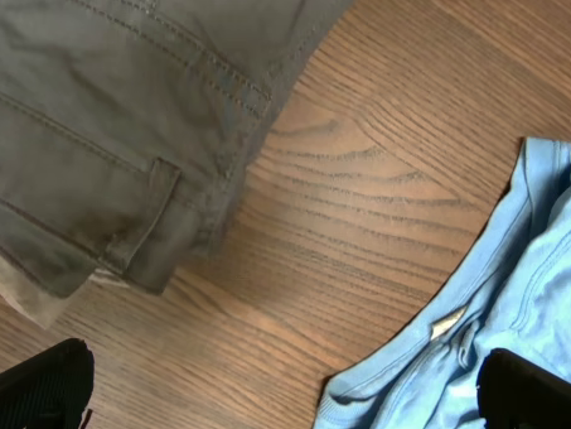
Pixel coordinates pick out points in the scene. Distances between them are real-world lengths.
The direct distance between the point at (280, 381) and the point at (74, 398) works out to 18.8 cm.
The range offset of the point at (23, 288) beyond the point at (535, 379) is 13.1 cm.
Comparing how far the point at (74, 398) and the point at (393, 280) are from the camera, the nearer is the point at (74, 398).
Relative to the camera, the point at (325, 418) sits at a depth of 26.4 cm.
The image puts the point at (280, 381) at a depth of 25.9 cm.
